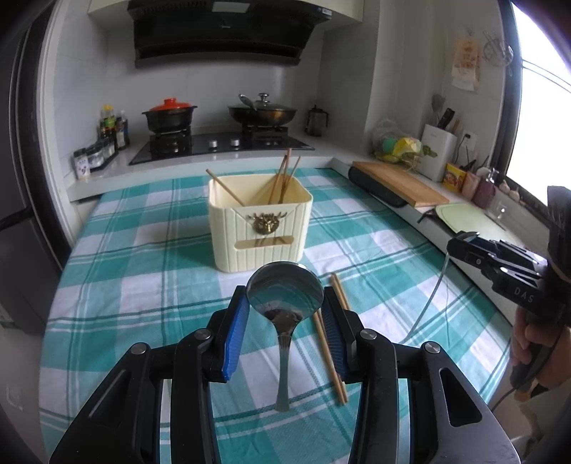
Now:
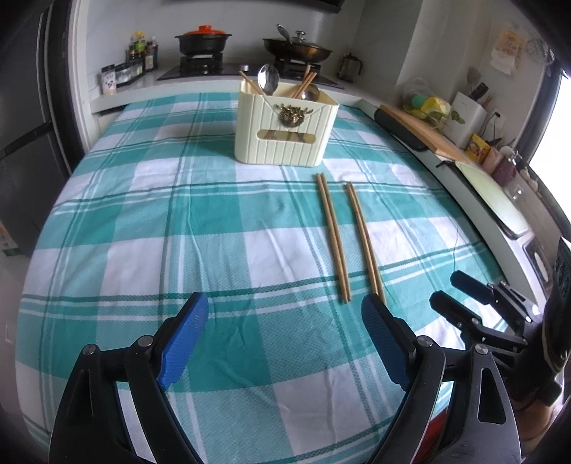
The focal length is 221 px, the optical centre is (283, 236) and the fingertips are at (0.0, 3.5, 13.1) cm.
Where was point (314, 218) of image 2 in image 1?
[304, 327]
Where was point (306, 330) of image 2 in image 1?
[311, 435]
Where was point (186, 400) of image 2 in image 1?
out of view
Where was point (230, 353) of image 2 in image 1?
[248, 461]
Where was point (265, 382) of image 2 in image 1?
out of view
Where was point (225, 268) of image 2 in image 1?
[228, 392]
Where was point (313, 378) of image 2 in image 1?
out of view
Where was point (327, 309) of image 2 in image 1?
[327, 414]
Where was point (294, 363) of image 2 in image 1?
[305, 461]
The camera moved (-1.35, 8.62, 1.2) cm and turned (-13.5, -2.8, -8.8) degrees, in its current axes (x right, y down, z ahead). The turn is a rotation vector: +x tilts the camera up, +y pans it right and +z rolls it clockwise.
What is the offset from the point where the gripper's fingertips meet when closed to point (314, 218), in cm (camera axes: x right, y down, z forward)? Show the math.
Same point in image 1: (304, 327)
Lens distortion: too large to triangulate
Depth ≈ 30.6 cm
Right of the camera = (x - centre x) * depth / focal length = (314 - 283) * 30.6 / 221 = 4.3 cm
Down from the camera = (y - centre y) * depth / focal length = (218 - 236) * 30.6 / 221 = -2.5 cm
From the fingertips = (right, down, depth) - fingertips = (4.3, -2.5, 30.6) - (0.0, 3.5, 13.1) = (4.3, -6.0, 17.5) cm
Would closing now pinch that exact spot? no
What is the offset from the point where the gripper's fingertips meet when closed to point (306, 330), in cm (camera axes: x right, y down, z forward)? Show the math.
Same point in image 1: (311, 435)
Lens distortion: too large to triangulate
Depth ≈ 20.2 cm
Right of the camera ≈ 2.3 cm
Down from the camera ≈ 9.2 cm
From the fingertips = (right, down, depth) - fingertips = (2.3, 9.2, 20.2) - (0.0, 3.5, 13.1) = (2.3, 5.7, 7.1) cm
Would closing now pinch that exact spot? no
